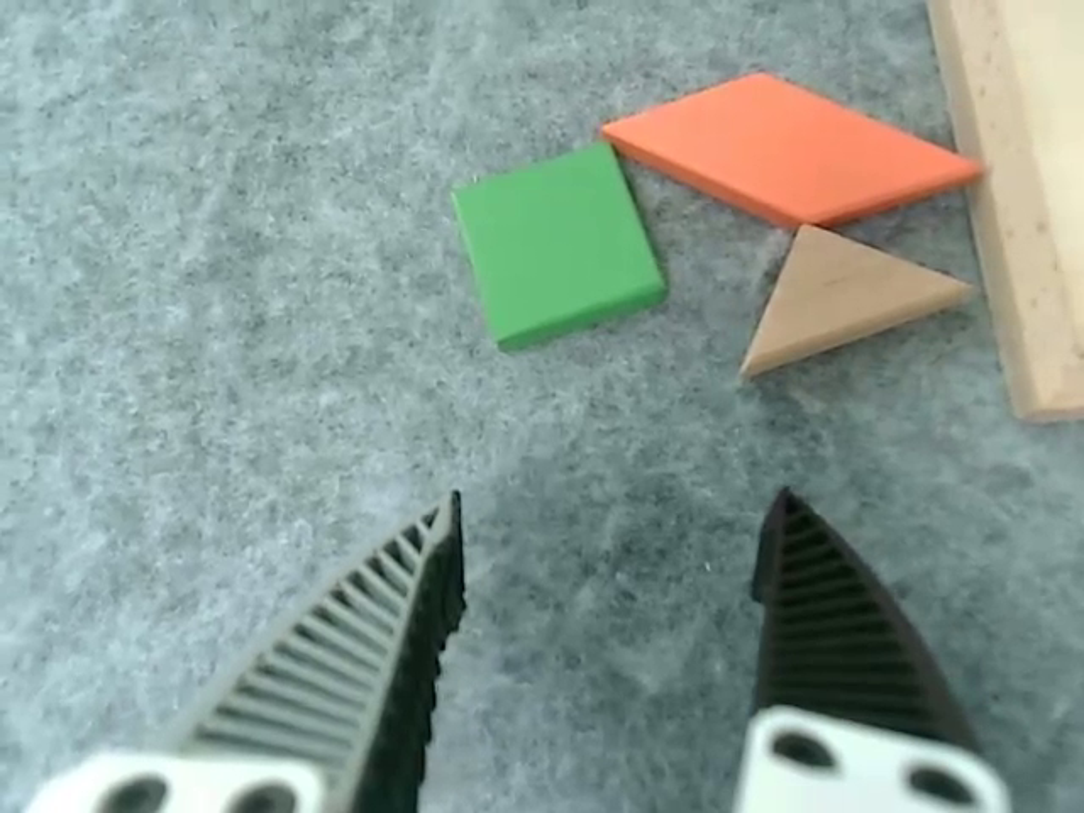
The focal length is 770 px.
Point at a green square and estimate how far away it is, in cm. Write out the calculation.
Location: (559, 243)
Edge pixels: (473, 272), (640, 218)
Size in the image = sqrt((640 - 473)^2 + (272 - 218)^2) = 176 px
True size: about 3.3 cm
Depth = focal length * true size / size in the image = 770 * 3.3 / 176 = 14.4 cm
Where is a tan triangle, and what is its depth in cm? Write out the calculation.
Location: (847, 298)
Edge pixels: (822, 229), (859, 337)
Size in the image = sqrt((859 - 822)^2 + (337 - 229)^2) = 114 px
True size: about 2.1 cm
Depth = focal length * true size / size in the image = 770 * 2.1 / 114 = 14.2 cm
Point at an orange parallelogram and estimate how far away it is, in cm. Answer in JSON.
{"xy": [788, 148], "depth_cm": 14.7}
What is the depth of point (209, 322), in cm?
15.2
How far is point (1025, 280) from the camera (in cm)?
13.5
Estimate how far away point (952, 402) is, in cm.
13.7
